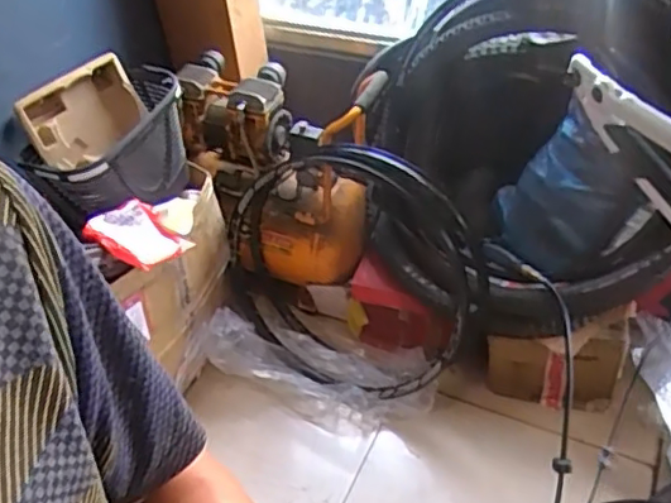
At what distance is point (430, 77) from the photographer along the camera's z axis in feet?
5.313

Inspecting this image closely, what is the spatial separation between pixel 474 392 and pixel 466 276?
1.081 ft

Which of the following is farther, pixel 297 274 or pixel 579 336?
pixel 297 274

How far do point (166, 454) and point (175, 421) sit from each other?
0.059ft

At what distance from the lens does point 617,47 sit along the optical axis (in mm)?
1369

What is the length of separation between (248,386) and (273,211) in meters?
0.422

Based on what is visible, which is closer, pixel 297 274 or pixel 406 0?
pixel 297 274

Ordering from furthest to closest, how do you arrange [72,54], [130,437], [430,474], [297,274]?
[297,274]
[430,474]
[72,54]
[130,437]

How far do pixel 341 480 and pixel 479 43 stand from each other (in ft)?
4.133

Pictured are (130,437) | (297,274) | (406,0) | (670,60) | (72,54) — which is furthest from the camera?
(406,0)

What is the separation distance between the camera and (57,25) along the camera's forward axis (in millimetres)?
1441

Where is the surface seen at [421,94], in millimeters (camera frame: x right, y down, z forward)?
(195, -357, 1652)

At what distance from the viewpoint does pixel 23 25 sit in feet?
4.498

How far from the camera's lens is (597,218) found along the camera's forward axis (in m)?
1.497

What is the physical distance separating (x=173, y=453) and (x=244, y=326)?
135.5 centimetres

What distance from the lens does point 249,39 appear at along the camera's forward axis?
1.764m

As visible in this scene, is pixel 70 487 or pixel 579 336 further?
pixel 579 336

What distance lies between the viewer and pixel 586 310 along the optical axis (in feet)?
4.874

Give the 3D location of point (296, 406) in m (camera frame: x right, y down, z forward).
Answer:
(-0.092, 0.362, 1.684)

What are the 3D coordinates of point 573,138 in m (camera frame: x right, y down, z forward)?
(0.495, -0.235, 1.514)

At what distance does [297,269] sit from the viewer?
5.800 ft

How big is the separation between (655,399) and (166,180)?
113.7 cm

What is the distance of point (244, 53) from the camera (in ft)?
5.775
